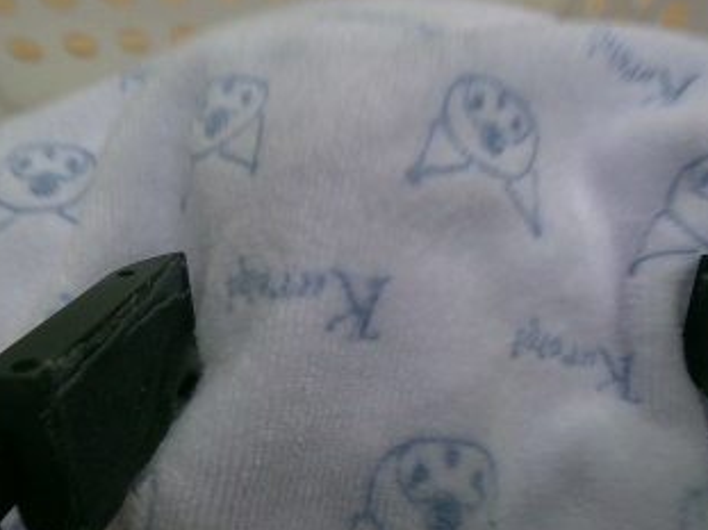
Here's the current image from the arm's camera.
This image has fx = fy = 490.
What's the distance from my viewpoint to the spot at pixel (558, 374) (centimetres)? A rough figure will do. About 8 centimetres.
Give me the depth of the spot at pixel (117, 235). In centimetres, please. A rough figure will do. Maybe 9 centimetres.
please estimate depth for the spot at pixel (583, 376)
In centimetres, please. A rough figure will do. About 8 centimetres.
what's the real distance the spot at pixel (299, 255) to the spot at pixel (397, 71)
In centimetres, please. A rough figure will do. Estimated: 4 centimetres.
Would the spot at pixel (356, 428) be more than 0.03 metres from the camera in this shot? Yes
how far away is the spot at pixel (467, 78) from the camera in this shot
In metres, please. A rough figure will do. Somewhere near 0.08 metres.
